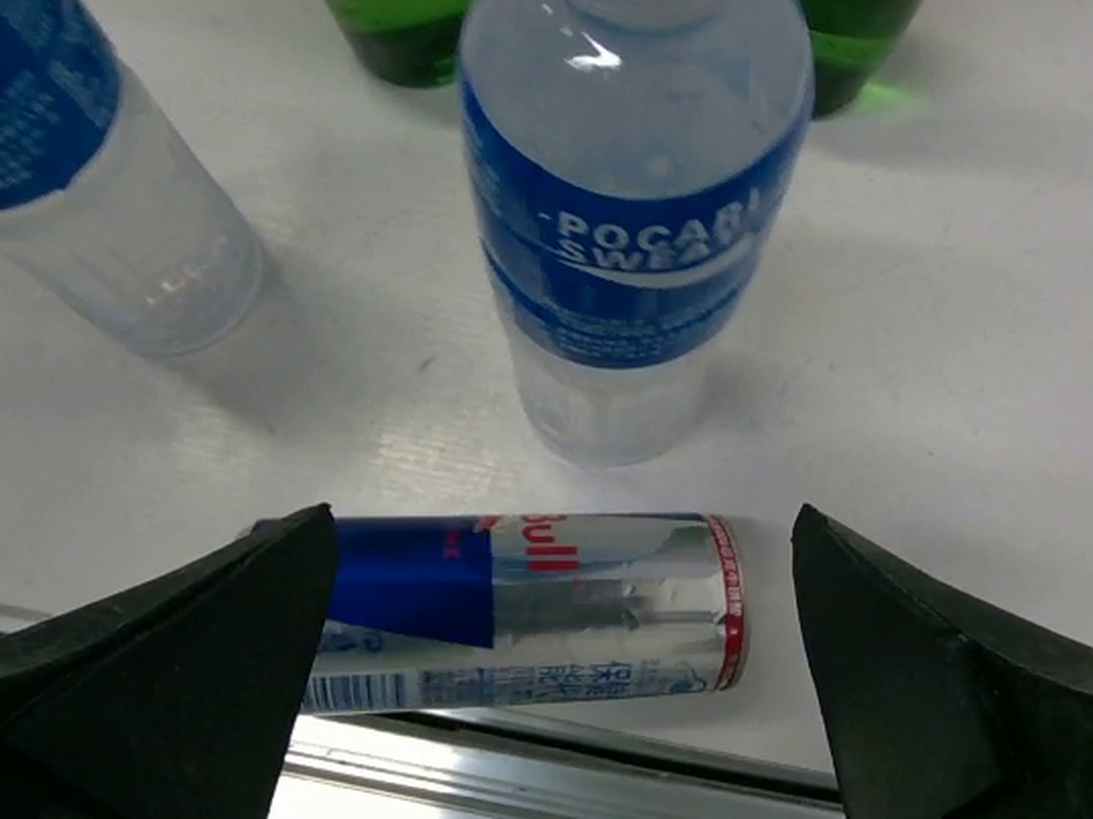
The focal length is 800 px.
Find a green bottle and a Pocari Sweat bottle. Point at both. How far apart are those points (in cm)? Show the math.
Green bottle: at (399, 3), depth ≈ 27.3 cm
Pocari Sweat bottle: at (638, 82), depth ≈ 11.6 cm
Offset in the image plane ≈ 12.1 cm
Depth offset = 27.3 - 11.6 = 15.7 cm
Straight-line distance = √(offset in the image plane² + depth offset²) = √(12.1² + 15.7²) = 19.8 cm
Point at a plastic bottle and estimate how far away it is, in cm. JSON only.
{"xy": [55, 159], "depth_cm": 19.1}
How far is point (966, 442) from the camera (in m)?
0.280
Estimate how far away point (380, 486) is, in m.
0.274
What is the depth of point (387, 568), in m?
0.209
